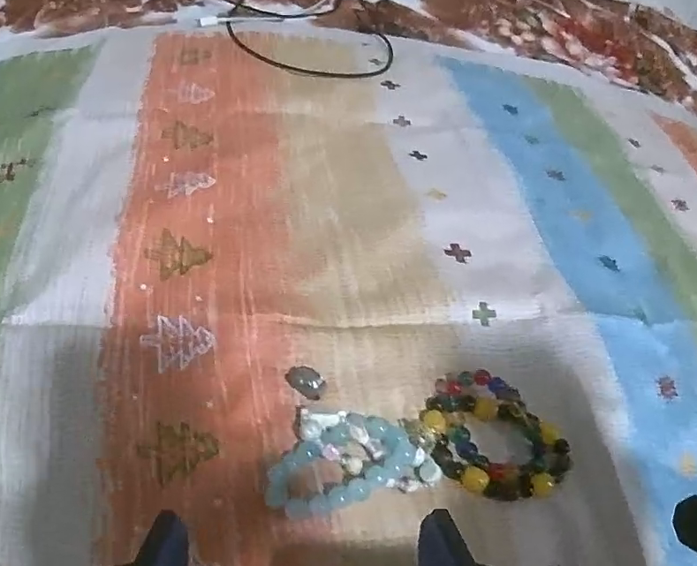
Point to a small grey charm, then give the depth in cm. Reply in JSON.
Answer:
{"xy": [308, 382], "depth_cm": 28.8}

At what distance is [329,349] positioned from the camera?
30.7cm

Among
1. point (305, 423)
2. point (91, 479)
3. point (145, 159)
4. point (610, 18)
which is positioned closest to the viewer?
point (91, 479)

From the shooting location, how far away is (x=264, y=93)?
1.562 ft

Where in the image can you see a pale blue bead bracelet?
[337,466]

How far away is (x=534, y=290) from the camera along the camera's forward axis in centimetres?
37.0

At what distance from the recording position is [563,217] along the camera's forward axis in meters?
0.44

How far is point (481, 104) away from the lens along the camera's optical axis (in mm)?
549

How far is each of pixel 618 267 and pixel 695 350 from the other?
0.308ft

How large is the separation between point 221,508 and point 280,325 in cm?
11.5

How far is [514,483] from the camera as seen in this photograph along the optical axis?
0.886ft

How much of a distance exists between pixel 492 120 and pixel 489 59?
176mm

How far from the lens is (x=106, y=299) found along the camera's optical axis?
29.5cm

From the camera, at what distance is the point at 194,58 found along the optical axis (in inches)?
19.81

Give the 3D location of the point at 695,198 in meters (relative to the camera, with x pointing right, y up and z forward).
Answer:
(0.416, 0.122, 0.556)

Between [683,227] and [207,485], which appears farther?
[683,227]

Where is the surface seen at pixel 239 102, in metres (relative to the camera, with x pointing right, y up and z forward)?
(-0.092, 0.163, 0.460)

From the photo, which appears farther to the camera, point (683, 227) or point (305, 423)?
point (683, 227)

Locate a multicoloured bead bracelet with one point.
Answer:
(496, 444)

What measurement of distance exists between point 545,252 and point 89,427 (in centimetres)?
33.7
